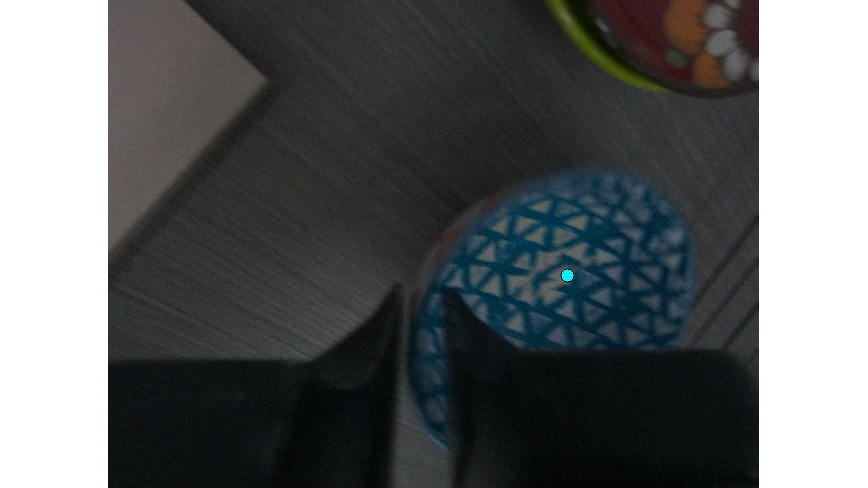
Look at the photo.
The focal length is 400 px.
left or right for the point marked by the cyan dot right
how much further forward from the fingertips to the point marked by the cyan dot 0.7 inches
